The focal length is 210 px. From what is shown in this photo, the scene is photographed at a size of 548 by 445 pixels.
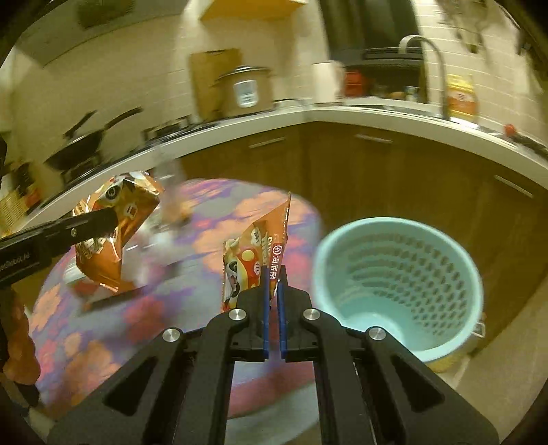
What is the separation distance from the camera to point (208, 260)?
9.80 inches

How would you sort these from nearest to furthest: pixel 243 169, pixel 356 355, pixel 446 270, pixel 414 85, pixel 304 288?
pixel 356 355
pixel 304 288
pixel 446 270
pixel 243 169
pixel 414 85

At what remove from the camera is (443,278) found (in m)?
0.274

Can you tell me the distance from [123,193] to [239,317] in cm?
12.2

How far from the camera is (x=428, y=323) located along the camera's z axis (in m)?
0.287

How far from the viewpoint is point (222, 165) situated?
2.146ft

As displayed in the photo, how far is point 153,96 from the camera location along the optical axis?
0.833 metres

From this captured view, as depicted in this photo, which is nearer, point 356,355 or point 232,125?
point 356,355

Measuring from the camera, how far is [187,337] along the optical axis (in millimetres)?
68

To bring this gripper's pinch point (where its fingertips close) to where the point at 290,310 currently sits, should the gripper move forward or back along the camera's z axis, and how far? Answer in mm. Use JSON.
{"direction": "back", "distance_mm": 44}

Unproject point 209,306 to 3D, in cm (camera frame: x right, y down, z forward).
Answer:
(-6.3, 8.3, 19.1)

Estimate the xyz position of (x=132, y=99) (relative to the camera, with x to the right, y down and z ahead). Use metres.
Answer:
(-0.736, -0.644, 0.774)

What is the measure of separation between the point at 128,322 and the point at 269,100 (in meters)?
0.976

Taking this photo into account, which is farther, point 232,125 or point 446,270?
point 232,125

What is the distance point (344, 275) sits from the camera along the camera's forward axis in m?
0.379

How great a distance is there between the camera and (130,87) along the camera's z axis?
2.416 ft

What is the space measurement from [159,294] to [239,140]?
562 millimetres

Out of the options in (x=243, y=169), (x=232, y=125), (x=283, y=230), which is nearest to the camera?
(x=283, y=230)

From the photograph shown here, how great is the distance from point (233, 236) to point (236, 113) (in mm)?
773

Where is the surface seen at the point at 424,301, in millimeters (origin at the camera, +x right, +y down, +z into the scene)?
(298, 156, 318)

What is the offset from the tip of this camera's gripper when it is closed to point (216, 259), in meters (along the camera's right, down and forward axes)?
(-0.070, 0.008, 0.120)

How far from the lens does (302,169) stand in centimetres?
84.2

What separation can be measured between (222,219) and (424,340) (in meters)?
0.432

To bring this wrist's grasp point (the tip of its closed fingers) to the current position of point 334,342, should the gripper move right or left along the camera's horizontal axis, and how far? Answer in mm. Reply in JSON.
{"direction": "right", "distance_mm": 20}

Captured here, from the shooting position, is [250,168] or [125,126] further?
[125,126]

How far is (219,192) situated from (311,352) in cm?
38.2

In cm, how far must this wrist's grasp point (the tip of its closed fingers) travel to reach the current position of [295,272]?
8.8
